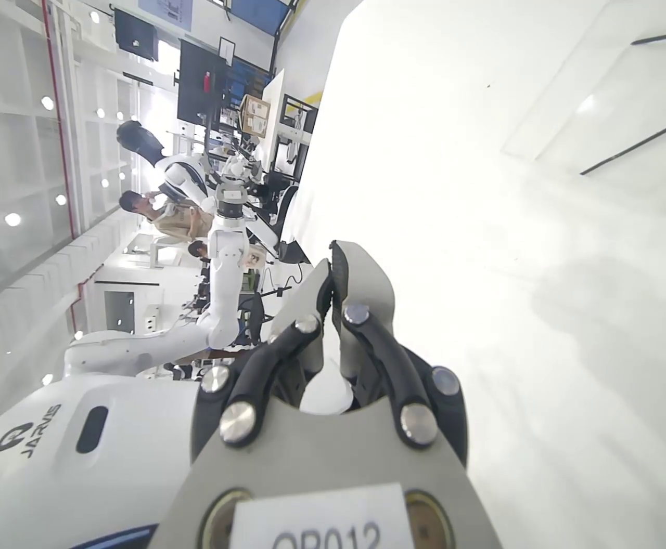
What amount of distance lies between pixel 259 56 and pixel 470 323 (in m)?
5.451

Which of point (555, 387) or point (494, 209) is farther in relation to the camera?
point (494, 209)

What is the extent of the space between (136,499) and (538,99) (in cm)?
64.2

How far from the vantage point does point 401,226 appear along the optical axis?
1.117 feet

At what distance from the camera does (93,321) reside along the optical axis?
4.160 metres

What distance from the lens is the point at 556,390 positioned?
166mm

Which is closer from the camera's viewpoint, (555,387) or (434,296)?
(555,387)

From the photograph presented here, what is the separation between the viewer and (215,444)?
55mm

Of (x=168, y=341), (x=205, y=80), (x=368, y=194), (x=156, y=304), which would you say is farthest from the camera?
(x=156, y=304)

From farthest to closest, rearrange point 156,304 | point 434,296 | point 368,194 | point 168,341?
point 156,304 > point 168,341 > point 368,194 > point 434,296

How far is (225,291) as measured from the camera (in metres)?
0.675

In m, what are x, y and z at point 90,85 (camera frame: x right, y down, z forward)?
(-4.066, -2.708, 3.594)

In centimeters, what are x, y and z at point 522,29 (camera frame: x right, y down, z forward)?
(16.2, -21.3, 21.6)

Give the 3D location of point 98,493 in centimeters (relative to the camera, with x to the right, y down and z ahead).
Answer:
(-31.5, 29.7, 28.4)

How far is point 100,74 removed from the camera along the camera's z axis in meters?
3.610

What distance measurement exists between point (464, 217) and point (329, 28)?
10.609 ft

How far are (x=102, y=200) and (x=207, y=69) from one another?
130.61 inches

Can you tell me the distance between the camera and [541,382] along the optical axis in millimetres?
175

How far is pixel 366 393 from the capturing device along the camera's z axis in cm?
8.4

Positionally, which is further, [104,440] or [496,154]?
[104,440]

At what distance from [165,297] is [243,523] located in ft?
18.740

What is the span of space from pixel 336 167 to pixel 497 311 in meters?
0.466

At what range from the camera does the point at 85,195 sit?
3.917 meters
